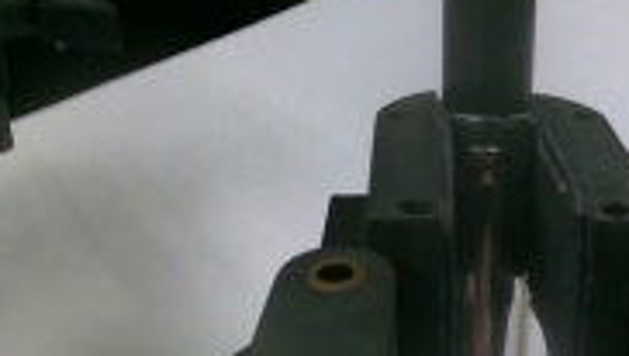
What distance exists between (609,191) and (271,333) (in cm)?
3.5

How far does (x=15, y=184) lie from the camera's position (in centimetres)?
49.0

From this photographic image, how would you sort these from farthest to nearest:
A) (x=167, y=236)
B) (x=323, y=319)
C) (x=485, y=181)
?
(x=167, y=236), (x=485, y=181), (x=323, y=319)

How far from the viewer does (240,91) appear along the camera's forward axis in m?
0.52

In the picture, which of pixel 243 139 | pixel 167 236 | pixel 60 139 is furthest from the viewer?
pixel 60 139

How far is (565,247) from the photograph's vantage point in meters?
0.07

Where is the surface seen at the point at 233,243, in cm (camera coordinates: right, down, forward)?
(-3.9, 3.2, 38.8)

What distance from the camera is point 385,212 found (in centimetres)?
7.1

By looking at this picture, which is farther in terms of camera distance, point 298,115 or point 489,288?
point 298,115

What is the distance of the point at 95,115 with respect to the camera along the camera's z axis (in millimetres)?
540

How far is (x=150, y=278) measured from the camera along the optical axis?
1.262 ft

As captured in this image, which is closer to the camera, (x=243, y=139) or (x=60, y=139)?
(x=243, y=139)

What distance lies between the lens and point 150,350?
345 mm

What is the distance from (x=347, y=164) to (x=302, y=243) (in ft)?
0.21

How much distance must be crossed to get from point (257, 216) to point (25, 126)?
238mm

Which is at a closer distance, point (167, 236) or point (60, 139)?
point (167, 236)

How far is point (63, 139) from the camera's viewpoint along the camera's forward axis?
0.52 meters

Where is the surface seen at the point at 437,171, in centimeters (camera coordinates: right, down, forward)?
(1.3, -0.1, 7.6)

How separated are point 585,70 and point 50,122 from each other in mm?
364

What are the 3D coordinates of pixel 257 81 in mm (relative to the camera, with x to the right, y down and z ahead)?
(-37, -67, 521)

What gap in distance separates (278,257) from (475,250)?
286mm

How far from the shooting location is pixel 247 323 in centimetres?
34.3
